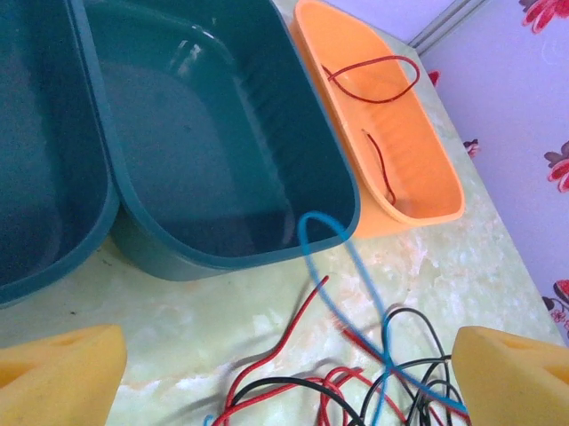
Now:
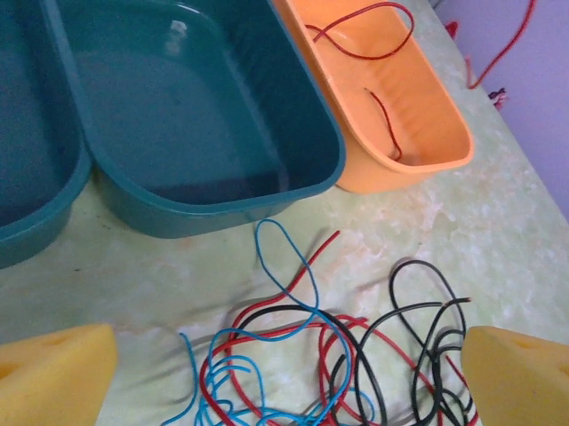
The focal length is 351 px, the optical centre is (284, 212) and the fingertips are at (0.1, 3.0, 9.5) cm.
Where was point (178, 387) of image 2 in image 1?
out of view
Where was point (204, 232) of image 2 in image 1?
[212, 276]
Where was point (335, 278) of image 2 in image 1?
[333, 324]
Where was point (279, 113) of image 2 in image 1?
[288, 151]
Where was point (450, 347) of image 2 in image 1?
[435, 398]
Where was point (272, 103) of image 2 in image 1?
[282, 140]
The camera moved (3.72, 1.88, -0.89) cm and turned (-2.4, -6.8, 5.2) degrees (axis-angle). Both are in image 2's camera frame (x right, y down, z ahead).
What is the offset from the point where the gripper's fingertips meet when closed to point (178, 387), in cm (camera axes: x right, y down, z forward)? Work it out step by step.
Same point in image 1: out of view, so can't triangulate
Estimated depth ≈ 19.4 cm
Right of the camera = (x − centre x) × depth ÷ focal length = (178 − 284) × 19.4 ÷ 351 = -5.9 cm
Down from the camera = (y − centre y) × depth ÷ focal length = (387 − 212) × 19.4 ÷ 351 = 9.7 cm
From the fingertips = (right, down, depth) − fingertips = (-5.9, 9.7, 19.4) − (0.1, 3.0, 9.5) = (-6.0, 6.7, 9.9) cm
Would closing now pinch that exact spot? no
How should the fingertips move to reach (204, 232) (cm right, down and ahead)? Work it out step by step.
Same point in image 1: (212, 276)
Lens distortion: small
Corrected for the turn = (212, 276) rotated by (2.4, 6.8, -5.2) degrees = (260, 264)
Parallax in x = 260 − 204 = 56 px
Pixels from centre = 260 − 284 = -24 px
Depth = (focal length × move right − pixels from centre × move ahead) ÷ parallax = (351 × 3.72 − (-24) × (-0.89)) ÷ 56 = (1305.72 − 21.36) ÷ 56 = 1284.36 ÷ 56 = 22.9 cm
Right of the camera = (x − centre x) × depth ÷ focal length = (204 − 284) × 22.9 ÷ 351 = -5.2 cm
Down from the camera = (y − centre y) × depth ÷ focal length = (232 − 212) × 22.9 ÷ 351 = 1.3 cm
From the fingertips = (right, down, depth) − fingertips = (-5.2, 1.3, 22.9) − (0.1, 3.0, 9.5) = (-5.3, -1.7, 13.4) cm
Would closing now pinch that exact spot? no
